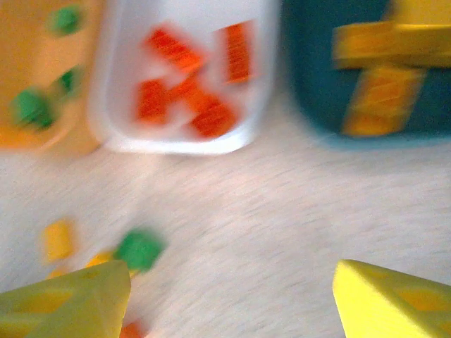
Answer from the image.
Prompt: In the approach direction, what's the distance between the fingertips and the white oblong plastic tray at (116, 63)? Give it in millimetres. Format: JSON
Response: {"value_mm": 234}

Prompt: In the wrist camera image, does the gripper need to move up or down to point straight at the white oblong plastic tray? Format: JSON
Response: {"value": "up"}

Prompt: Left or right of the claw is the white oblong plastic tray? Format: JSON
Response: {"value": "left"}

